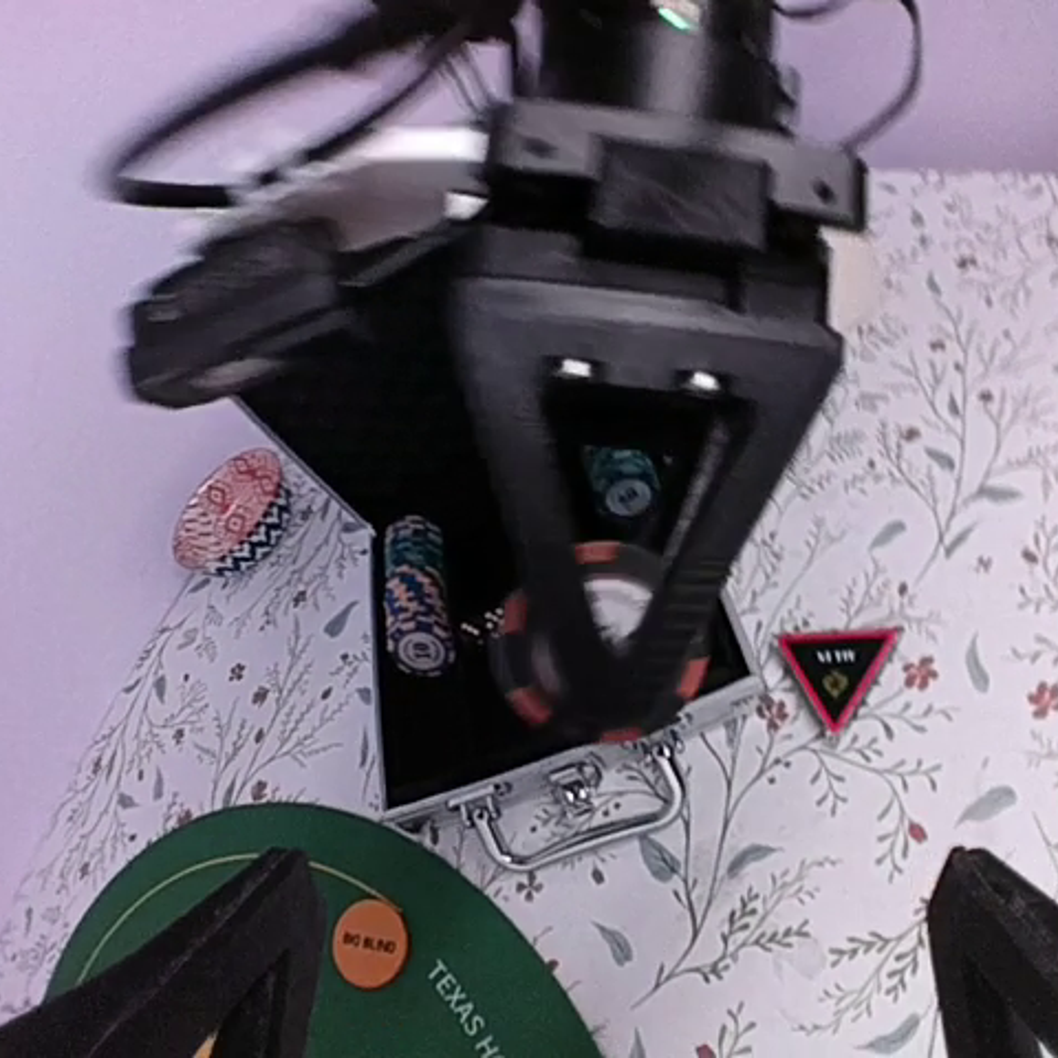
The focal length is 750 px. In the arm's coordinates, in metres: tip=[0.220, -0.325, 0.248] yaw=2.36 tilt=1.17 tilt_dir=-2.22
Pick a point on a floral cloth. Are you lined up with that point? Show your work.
Floral cloth: at (968, 501)
Where the gripper would land if lowered straight down: (800, 995)
Gap right in the picture ≈ 0.125 m
Gap up in the picture ≈ 0.233 m
Picture right, in the arm's axes = (cos(yaw), sin(yaw)) = (cos(2.36), sin(2.36)) = (-0.710, 0.704)
Picture up, in the arm's axes = (-sin(yaw), cos(yaw)) = (-0.704, -0.710)
Move = gap right * picture right + gap up * picture up = 0.125 * (-0.710, 0.704) + 0.233 * (-0.704, -0.710) = (-0.253, -0.077) m
Target = tip + move = (0.220, -0.325) + (-0.253, -0.077) = (-0.033, -0.402) m
Length of the move = sqrt((-0.253)^2 + (-0.077)^2) = 0.264 m
Lined up (within 0.02 m)? 0.264 >= 0.02, so no
